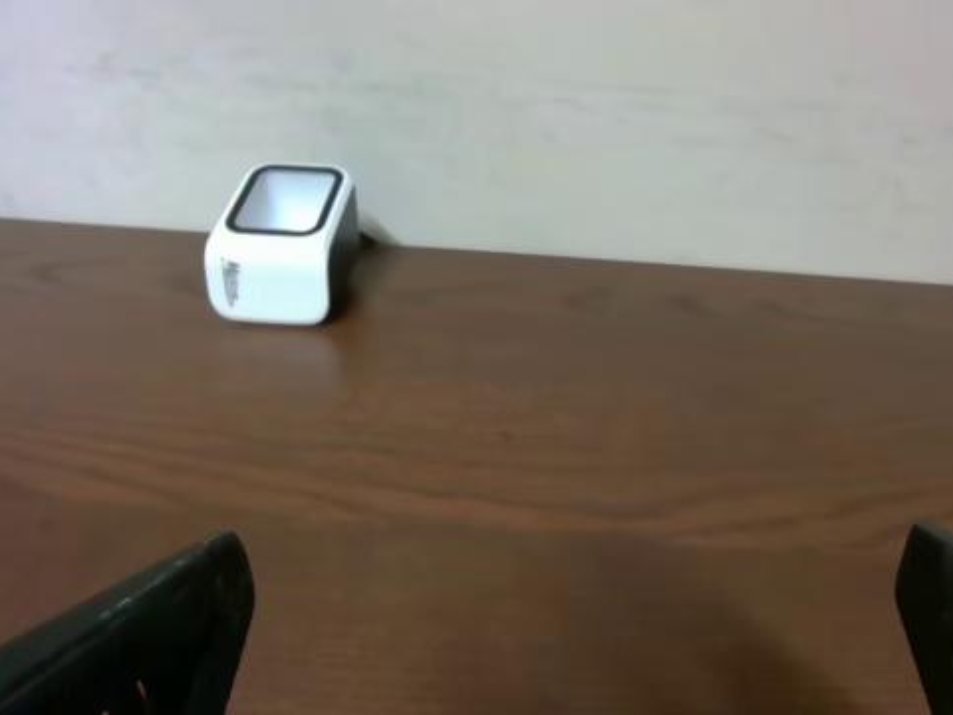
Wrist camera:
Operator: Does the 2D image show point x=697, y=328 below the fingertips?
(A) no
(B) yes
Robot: A
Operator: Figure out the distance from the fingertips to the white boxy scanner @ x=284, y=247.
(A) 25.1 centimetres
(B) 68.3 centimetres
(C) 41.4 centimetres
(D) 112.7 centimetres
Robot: C
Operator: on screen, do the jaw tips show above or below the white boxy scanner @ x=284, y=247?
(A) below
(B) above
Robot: A
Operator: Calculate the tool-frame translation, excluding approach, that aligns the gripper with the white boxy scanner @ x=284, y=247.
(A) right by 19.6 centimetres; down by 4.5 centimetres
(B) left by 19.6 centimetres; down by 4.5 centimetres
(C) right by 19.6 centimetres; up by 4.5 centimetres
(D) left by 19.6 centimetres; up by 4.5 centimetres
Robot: B
